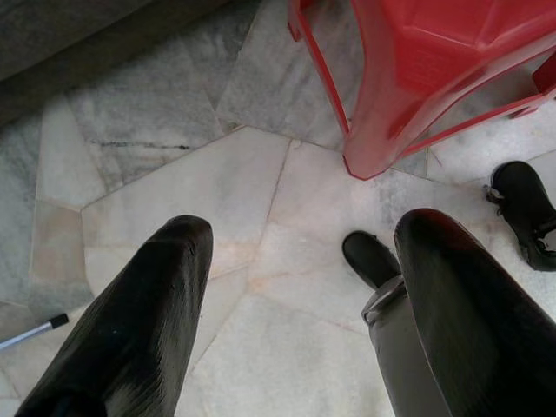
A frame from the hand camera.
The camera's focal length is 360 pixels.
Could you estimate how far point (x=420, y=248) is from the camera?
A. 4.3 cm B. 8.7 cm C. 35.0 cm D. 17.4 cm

B

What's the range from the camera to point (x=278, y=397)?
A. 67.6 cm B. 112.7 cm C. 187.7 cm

A

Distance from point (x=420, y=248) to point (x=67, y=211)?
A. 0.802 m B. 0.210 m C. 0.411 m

A

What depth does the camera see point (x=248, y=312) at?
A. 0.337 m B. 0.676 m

B

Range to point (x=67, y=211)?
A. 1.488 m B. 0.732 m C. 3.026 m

B

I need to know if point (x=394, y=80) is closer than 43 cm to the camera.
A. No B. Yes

B

